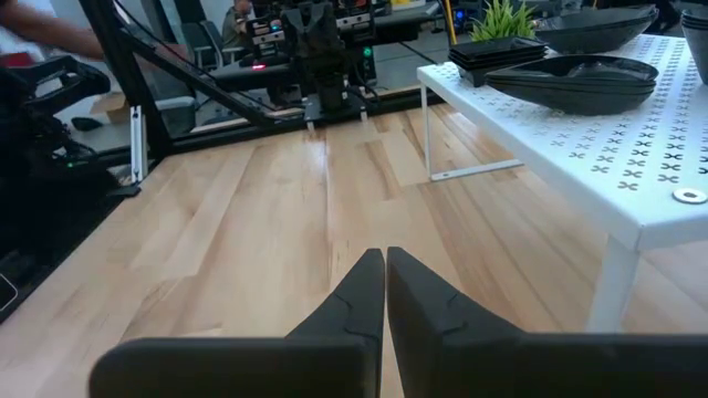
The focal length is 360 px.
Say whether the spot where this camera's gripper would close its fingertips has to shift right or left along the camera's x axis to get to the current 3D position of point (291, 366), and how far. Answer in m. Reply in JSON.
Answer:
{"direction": "left", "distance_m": 0.016}

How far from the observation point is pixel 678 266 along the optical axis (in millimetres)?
276

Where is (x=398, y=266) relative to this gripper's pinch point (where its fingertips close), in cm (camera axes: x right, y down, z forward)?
(0.1, -0.2, -2.1)

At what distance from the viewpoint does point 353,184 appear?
480 mm

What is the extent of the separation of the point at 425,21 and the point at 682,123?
2.901 ft

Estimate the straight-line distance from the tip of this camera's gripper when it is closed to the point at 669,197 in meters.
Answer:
0.115

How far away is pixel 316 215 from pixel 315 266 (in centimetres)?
9.3

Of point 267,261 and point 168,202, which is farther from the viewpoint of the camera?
point 168,202

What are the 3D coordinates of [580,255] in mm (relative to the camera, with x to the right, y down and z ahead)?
(196, 47, 304)

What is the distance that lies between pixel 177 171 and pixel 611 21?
641 mm

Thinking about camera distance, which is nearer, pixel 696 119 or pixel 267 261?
pixel 696 119

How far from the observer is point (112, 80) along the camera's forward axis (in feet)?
2.326

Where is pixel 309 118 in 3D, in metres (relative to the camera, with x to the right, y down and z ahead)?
(-0.082, -0.159, 0.693)

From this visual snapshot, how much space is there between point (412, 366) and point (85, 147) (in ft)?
3.058

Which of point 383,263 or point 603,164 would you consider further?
point 603,164

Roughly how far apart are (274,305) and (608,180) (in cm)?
25.9

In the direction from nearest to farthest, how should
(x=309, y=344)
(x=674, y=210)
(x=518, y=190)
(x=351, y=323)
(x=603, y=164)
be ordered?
(x=309, y=344)
(x=351, y=323)
(x=674, y=210)
(x=603, y=164)
(x=518, y=190)

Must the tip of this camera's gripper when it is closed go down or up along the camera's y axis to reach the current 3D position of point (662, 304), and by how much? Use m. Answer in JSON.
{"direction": "down", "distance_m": 0.055}

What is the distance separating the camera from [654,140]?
0.168 meters

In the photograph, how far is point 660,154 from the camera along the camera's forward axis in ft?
0.520

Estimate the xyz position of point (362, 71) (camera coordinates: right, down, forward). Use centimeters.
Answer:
(2.2, -26.8, 73.7)

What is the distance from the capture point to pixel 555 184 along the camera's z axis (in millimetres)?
168

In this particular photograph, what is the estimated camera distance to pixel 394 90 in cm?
79.3

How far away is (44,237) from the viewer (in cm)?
50.1

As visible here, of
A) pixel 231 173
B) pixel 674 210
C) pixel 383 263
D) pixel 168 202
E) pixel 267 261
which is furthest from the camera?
pixel 231 173

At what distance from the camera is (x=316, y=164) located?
1.830ft

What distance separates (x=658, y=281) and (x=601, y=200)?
0.194 metres
